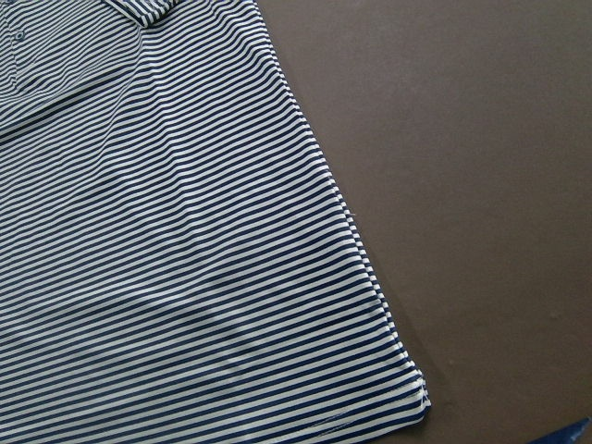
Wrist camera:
What depth would a depth sensor at the camera report for the point at <565, 108>? Answer: Maybe 11 inches.
What depth would a depth sensor at the camera report for the point at <7, 114>? Answer: Maybe 17 inches.
What depth would a depth sensor at the camera report for the point at <570, 153>? Answer: Maybe 11 inches.
What depth would a depth sensor at the camera report for the point at <167, 161>? Answer: Maybe 14 inches.
